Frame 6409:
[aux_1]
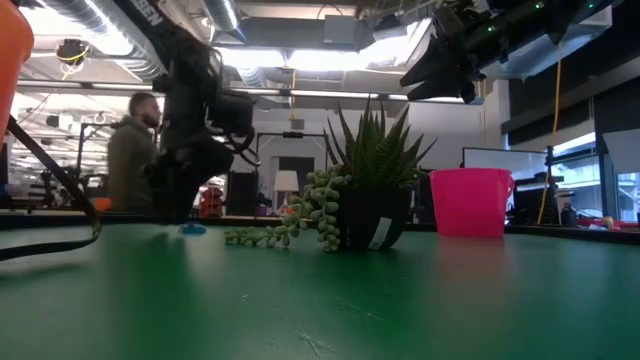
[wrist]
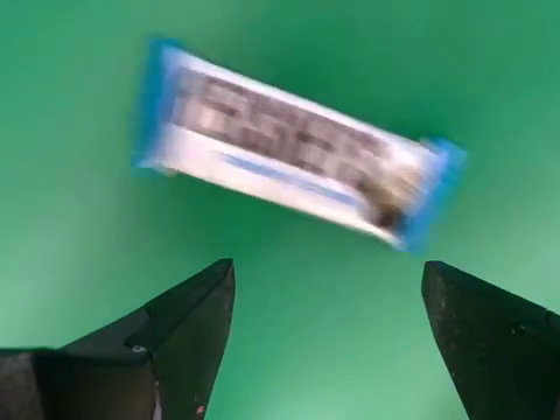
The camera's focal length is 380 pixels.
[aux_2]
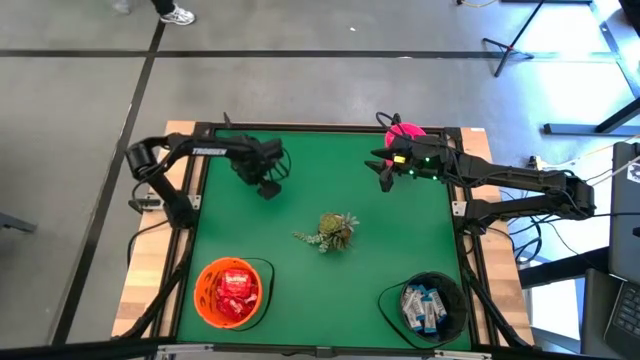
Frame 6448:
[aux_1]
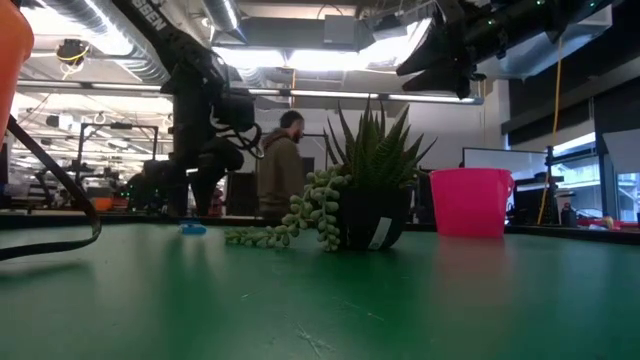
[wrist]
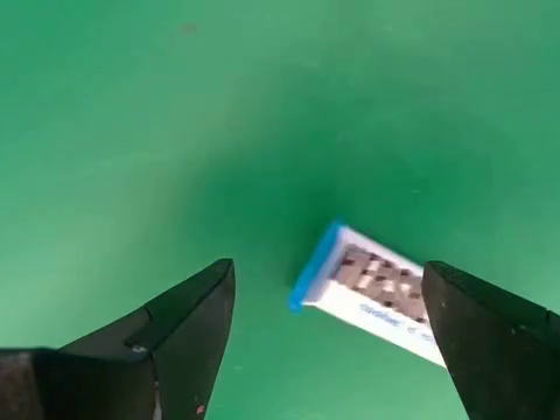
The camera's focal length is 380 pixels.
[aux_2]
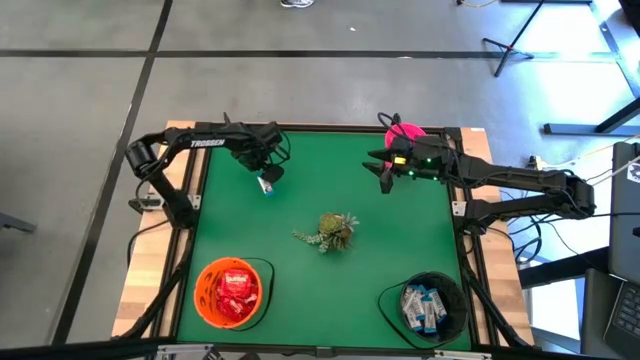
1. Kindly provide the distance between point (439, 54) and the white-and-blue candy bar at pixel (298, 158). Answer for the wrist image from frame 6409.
I get 4.4 centimeters.
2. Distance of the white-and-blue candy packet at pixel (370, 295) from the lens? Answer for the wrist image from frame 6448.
The camera is 12.8 centimeters from the white-and-blue candy packet at pixel (370, 295).
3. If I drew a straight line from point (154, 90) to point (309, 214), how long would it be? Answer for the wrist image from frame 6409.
About 5.4 centimeters.
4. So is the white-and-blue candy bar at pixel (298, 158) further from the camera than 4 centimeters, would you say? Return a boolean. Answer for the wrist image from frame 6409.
true
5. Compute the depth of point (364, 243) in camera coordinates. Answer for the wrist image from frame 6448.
It's 12.5 centimeters away.
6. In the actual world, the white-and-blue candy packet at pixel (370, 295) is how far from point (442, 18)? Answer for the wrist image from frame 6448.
Straight line: 8.9 centimeters.
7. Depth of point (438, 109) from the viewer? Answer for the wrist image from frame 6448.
About 11.7 centimeters.
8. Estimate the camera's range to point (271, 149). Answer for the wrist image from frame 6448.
Depth: 12.1 centimeters.
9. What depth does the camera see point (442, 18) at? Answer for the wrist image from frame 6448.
It's roughly 11.0 centimeters from the lens.
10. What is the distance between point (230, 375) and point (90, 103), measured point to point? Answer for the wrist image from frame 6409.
9.8 centimeters or so.
